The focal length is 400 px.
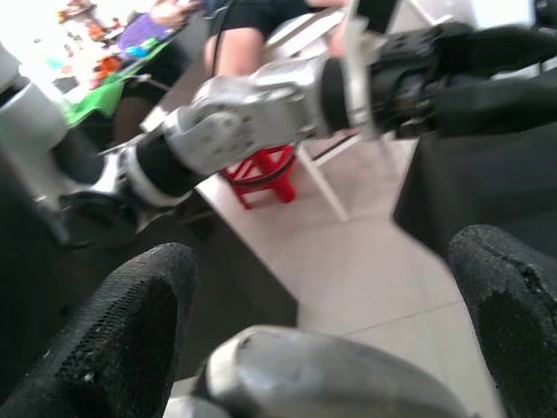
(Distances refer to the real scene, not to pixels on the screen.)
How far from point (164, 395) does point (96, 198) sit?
0.258 metres

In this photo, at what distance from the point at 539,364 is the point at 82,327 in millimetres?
74

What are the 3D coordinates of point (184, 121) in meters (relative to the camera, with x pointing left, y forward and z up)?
(0.064, 0.277, 0.059)

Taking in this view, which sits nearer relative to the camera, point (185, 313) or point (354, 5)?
point (185, 313)

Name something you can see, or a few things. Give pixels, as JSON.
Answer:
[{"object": "red stool", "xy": [264, 172]}]

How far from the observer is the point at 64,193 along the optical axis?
308 millimetres

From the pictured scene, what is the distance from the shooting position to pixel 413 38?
0.742ft

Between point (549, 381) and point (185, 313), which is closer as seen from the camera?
point (549, 381)

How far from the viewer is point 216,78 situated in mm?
277

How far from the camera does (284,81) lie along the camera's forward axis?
0.828 feet

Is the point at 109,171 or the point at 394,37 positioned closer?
the point at 394,37

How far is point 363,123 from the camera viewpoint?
234mm

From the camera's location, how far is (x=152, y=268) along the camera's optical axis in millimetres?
83

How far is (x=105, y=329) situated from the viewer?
2.63 inches

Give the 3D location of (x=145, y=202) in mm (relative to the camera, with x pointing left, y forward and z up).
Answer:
(102, 315, 5)

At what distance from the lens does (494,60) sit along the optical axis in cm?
24.4
